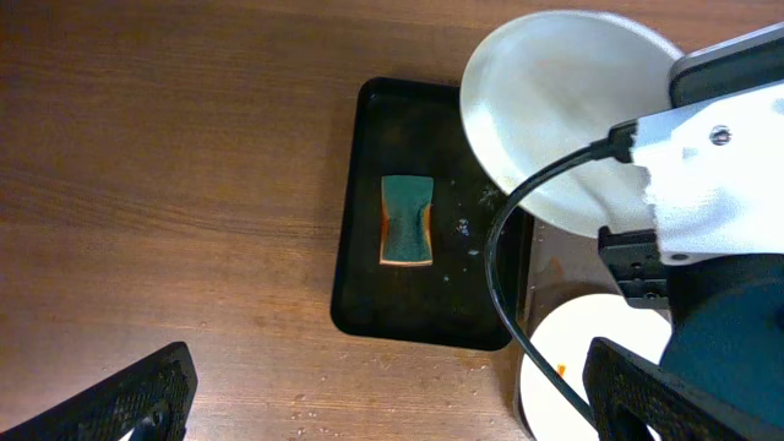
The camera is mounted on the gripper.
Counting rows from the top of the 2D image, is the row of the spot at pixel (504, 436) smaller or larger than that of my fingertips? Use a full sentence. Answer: The row number is larger for the spot at pixel (504, 436).
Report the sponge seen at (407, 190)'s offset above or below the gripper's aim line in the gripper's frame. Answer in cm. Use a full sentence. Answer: The TCP, moving up or down in the tool frame to center on the sponge seen at (407, 190), needs to go 9 cm down.
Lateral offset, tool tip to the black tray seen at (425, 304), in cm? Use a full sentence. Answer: I need to move sideways to line up with the black tray seen at (425, 304), and the move is 3 cm to the right.
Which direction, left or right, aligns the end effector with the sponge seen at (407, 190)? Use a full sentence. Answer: To grasp the sponge seen at (407, 190), the jaws have to slide right.
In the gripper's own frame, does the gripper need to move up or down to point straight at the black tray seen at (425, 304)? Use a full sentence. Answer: For pointing at the black tray seen at (425, 304), the required vertical shift in the gripper's own frame is down.
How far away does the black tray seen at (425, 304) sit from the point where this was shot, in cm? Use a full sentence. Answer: Measured from the camera, the black tray seen at (425, 304) is 44 cm away.
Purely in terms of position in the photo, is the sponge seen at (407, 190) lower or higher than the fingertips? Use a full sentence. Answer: In the photo, the sponge seen at (407, 190) appears higher than the fingertips.
